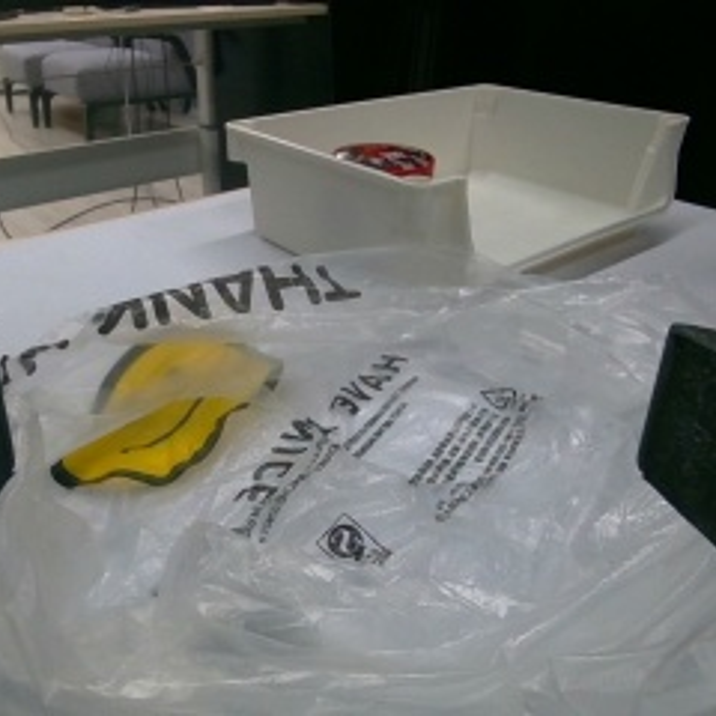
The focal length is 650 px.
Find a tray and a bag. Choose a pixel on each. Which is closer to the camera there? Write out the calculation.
Tray: pixel (350, 195), depth ≈ 38.2 cm
Bag: pixel (395, 493), depth ≈ 23.7 cm
Depths: 23.7 < 38.2
Closer to the camera: bag
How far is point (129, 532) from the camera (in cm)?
23.1
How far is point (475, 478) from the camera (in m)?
0.26
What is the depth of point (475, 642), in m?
0.16
